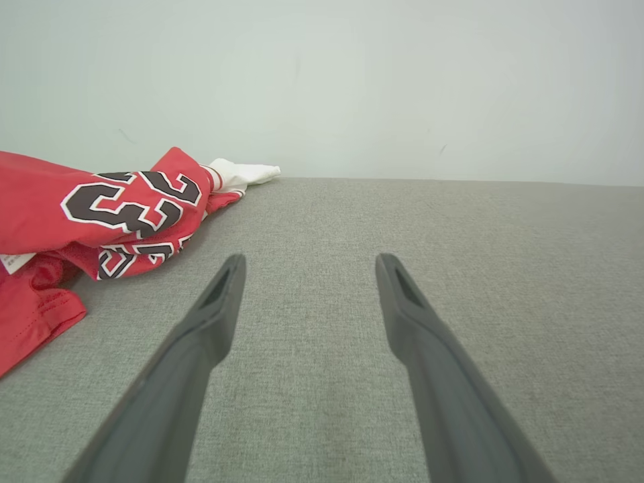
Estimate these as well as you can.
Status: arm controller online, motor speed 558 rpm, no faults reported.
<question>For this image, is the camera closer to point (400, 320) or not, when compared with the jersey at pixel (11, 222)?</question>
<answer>Yes.</answer>
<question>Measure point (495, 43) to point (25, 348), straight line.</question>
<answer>Approx. 68.9 cm.</answer>
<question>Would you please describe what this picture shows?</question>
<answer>A crumpled red fabric item with black and white markings lies at the left of a grey textured surface against a pale background, with two grey gripper fingers in the foreground.</answer>
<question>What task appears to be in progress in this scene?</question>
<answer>The gripper, open and empty, may be about to handle the crumpled fabric item, although no action is clearly under way.</answer>
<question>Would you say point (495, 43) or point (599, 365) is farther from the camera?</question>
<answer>Point (495, 43).</answer>
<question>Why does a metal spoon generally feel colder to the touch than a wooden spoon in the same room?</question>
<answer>Metal conducts heat away from the hand more quickly than wood does.</answer>
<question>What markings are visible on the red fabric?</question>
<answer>Black characters outlined in white</answer>
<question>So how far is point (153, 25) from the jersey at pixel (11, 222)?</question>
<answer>Approx. 44.8 cm.</answer>
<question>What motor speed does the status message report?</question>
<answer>558 rpm</answer>
